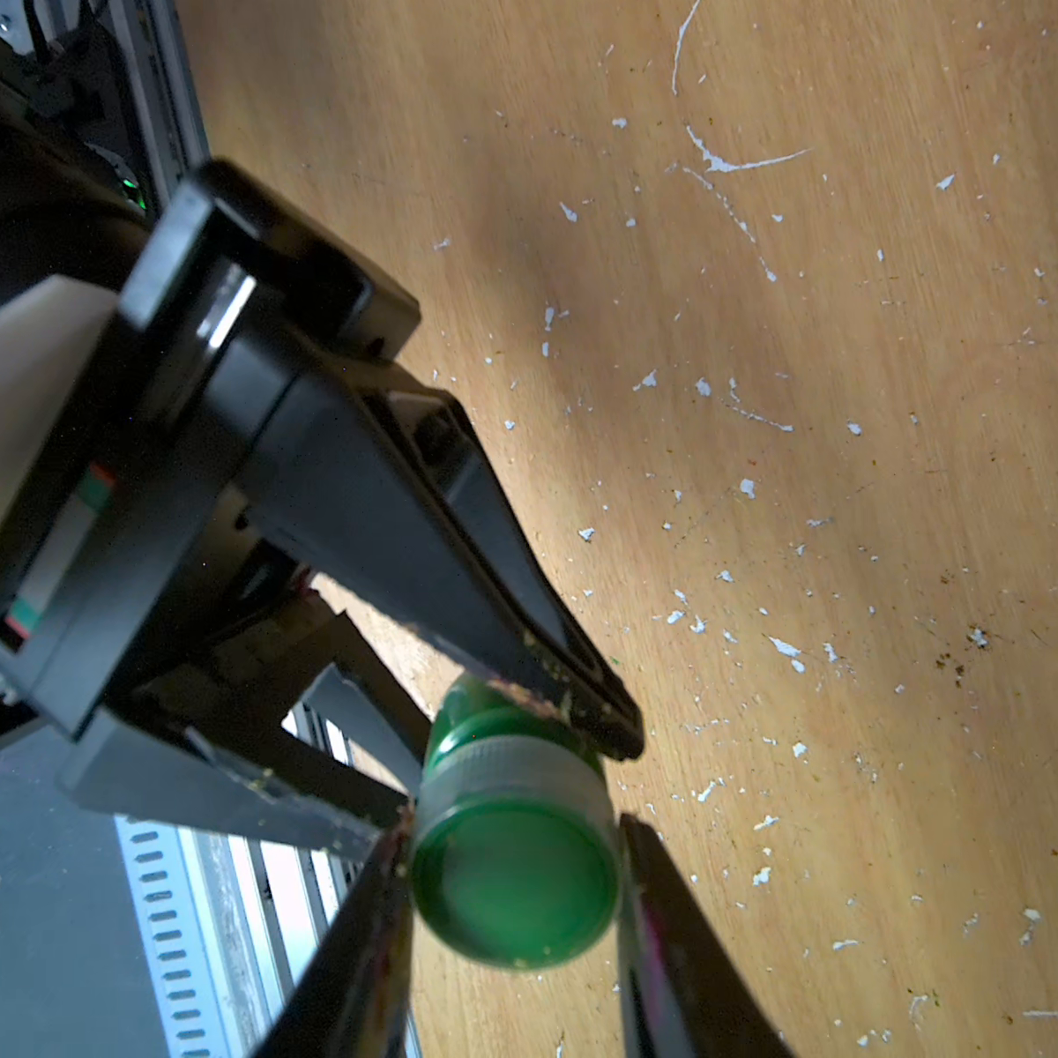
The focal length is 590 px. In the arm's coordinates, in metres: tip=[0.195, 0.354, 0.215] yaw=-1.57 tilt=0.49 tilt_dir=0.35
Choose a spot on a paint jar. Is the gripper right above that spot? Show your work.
Paint jar: pixel (517, 831)
Going straight down, the gripper lands at: (499, 862)
Error right in the picture ≈ 0.005 m
Error up in the picture ≈ 0.010 m
Picture right, in the arm's axes = (cos(yaw), sin(yaw)) = (cos(-1.57), sin(-1.57)) = (0.001, -1.000)
Picture up, in the arm's axes = (-sin(yaw), cos(yaw)) = (1.000, 0.001)
Move = error right × picture right + error up × picture up = 0.005 × (0.001, -1.000) + 0.010 × (1.000, 0.001) = (0.010, -0.005) m
New position = tip + move = (0.195, 0.354) + (0.010, -0.005) = (0.205, 0.349) m
Length of the move = √(0.010² + (-0.005)²) = 0.011 m
Lined up (within 0.02 m)? 0.011 < 0.02, so yes
